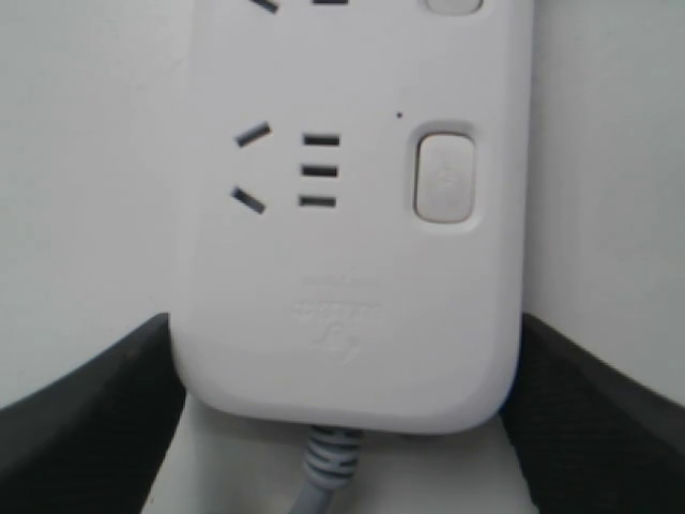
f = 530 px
Q1. What is the two-direction offset between the gripper axis and the power strip near (353, 269)?
A: right 0 in and up 1 in B: right 0 in and down 1 in
A1. A

